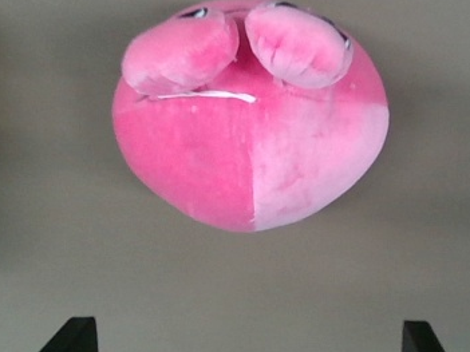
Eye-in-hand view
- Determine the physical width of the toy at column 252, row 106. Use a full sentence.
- The toy at column 252, row 106 measures 17.3 centimetres across.
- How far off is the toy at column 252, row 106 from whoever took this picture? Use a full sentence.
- The toy at column 252, row 106 has a depth from the camera of 28.3 centimetres.
